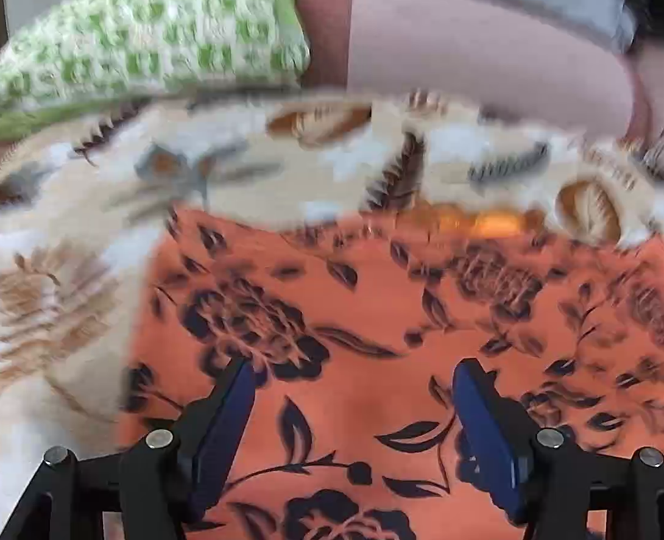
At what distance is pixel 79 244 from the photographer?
0.26 metres

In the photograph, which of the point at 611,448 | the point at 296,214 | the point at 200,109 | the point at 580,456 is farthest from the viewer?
the point at 200,109

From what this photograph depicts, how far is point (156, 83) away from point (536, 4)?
2.402ft

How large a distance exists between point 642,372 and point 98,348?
1.210ft

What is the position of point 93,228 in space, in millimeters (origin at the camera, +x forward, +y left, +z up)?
(278, 208, 35)

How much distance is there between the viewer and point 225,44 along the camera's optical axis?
40.6 cm

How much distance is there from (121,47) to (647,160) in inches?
37.62

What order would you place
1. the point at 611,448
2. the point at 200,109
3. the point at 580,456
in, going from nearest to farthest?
the point at 580,456 < the point at 611,448 < the point at 200,109

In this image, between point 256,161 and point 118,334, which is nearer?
point 118,334

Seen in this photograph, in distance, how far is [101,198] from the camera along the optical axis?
0.31 m

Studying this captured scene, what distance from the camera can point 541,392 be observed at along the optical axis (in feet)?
0.60

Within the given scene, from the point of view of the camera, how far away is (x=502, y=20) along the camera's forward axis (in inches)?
21.17

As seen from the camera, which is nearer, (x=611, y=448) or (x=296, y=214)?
(x=611, y=448)

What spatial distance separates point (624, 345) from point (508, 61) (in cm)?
55.9

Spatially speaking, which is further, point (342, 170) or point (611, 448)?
point (342, 170)

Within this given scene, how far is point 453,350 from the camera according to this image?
0.21 meters

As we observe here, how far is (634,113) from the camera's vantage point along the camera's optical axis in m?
0.59

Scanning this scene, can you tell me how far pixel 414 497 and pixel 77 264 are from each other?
27.9 centimetres

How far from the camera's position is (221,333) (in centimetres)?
19.3

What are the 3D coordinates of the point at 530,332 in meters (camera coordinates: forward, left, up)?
(0.219, -0.129, -0.041)

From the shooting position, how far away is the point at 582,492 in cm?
5.8

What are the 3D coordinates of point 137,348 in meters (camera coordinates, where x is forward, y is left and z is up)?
(0.173, 0.101, -0.040)

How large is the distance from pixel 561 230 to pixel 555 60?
1.486 ft
